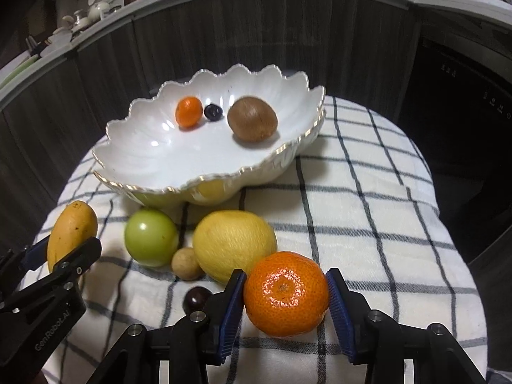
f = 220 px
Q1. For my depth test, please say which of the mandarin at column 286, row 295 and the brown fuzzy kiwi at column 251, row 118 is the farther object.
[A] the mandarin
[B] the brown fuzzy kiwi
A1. B

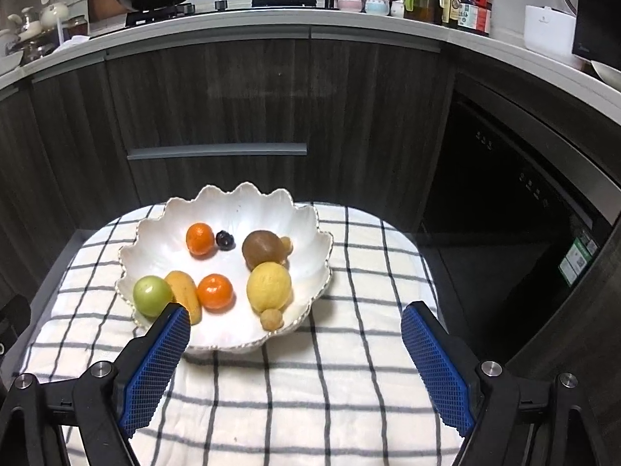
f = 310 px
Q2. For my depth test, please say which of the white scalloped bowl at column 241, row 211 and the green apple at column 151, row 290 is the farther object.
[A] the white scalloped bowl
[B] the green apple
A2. A

